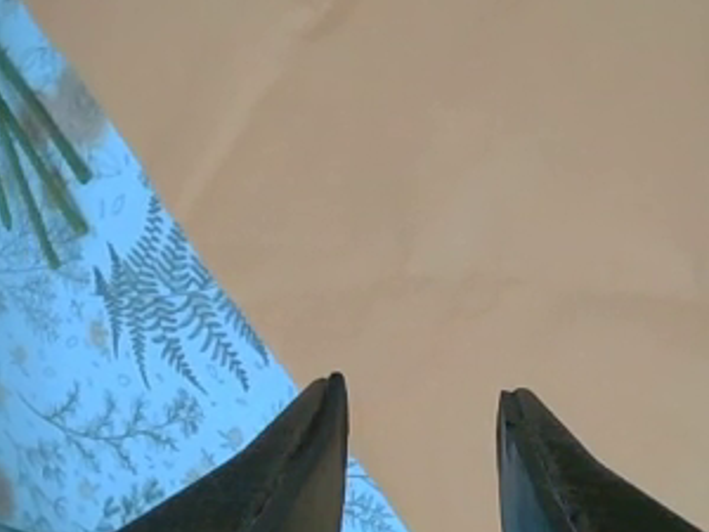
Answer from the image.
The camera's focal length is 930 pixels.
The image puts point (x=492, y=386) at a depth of 353 mm.
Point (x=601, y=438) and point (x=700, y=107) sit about 120 mm from each other.
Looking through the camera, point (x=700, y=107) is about 288 mm away.
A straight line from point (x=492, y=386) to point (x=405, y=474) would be 62 mm long.
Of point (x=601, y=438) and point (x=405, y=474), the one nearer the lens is point (x=601, y=438).
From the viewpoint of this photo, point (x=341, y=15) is 373 mm away.
